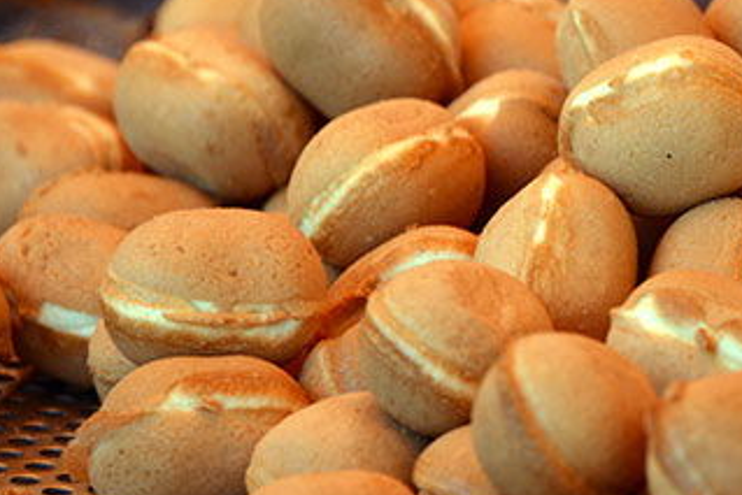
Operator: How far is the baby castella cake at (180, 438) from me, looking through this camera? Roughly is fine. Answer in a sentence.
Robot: The camera is 64 cm from the baby castella cake at (180, 438).
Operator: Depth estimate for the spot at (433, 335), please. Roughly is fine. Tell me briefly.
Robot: Looks like 62 cm.
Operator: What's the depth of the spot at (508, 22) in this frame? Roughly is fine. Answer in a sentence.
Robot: It's roughly 78 cm from the lens.
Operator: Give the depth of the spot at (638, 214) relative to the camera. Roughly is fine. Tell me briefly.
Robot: Maybe 68 cm.
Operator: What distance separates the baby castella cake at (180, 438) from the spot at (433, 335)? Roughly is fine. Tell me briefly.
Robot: Best guess: 6 cm.
